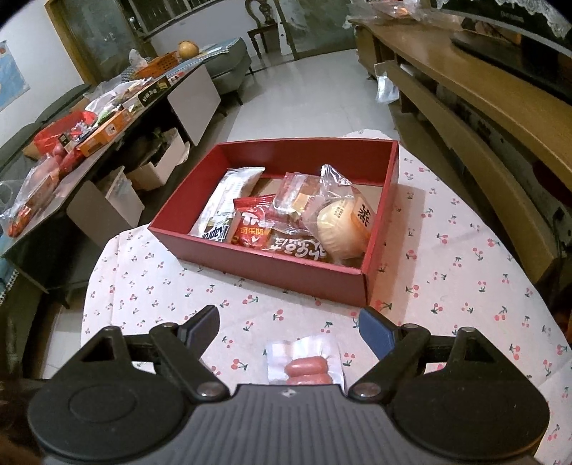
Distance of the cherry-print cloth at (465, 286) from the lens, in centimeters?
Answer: Looks like 22.7cm.
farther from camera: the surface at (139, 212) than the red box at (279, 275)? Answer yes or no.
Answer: Yes.
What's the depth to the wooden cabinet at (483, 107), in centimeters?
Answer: About 22.3cm from the camera.
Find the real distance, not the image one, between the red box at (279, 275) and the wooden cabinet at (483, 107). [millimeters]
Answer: About 316mm, straight-line.
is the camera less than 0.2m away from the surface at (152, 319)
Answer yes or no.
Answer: No.
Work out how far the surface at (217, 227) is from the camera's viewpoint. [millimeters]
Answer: Depth: 321mm.
